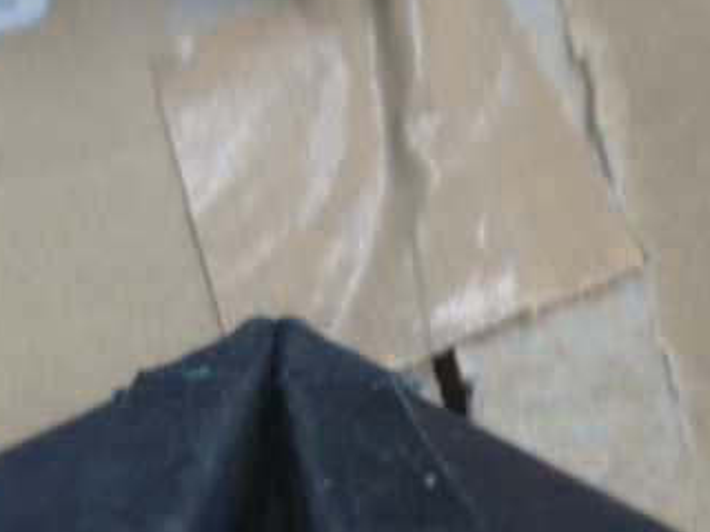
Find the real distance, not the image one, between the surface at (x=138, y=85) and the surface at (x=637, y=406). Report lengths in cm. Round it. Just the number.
8

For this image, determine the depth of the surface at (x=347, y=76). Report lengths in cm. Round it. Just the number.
18

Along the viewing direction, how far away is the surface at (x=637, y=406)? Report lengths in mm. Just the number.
153

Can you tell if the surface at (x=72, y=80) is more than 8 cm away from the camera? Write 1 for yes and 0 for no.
1

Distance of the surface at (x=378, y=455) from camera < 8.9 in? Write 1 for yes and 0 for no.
1

